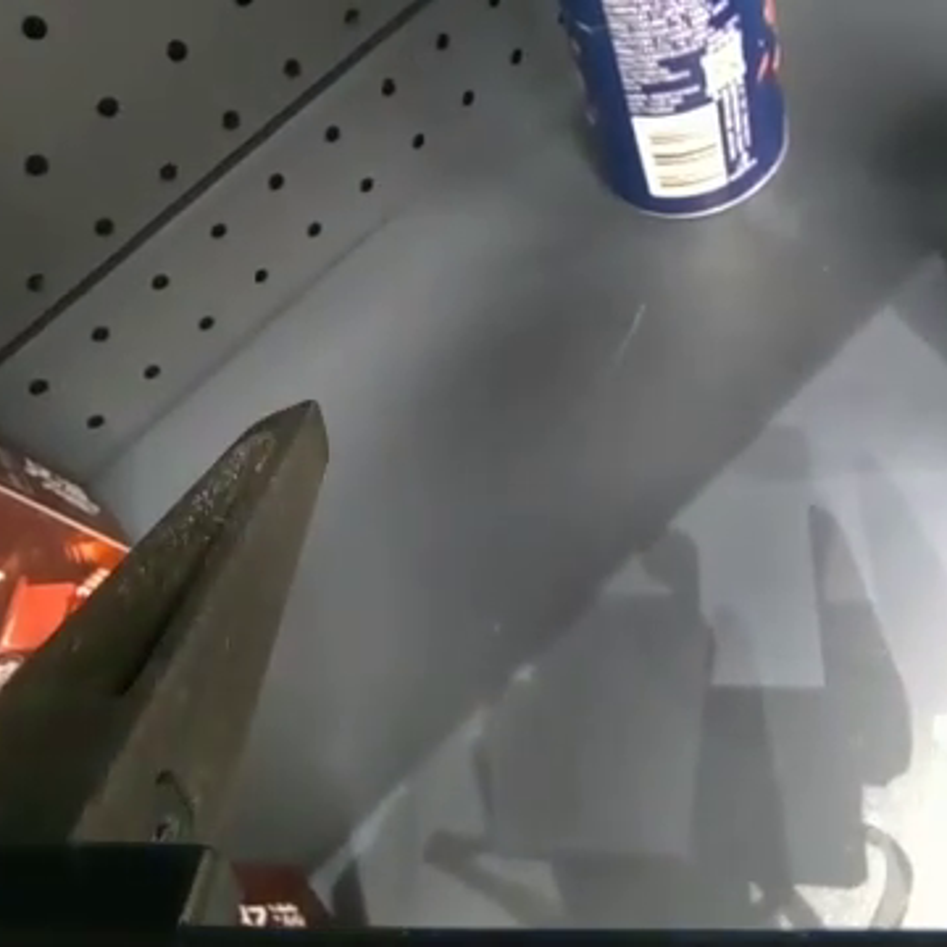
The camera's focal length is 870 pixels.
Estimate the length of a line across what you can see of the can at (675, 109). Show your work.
Real size ~ 5.9 cm
Edge pixels: (587, 109), (782, 109)
Apparent size = 782 - 587 = 195 px
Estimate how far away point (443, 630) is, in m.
0.24
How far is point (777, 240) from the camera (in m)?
0.28
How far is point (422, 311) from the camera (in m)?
0.29
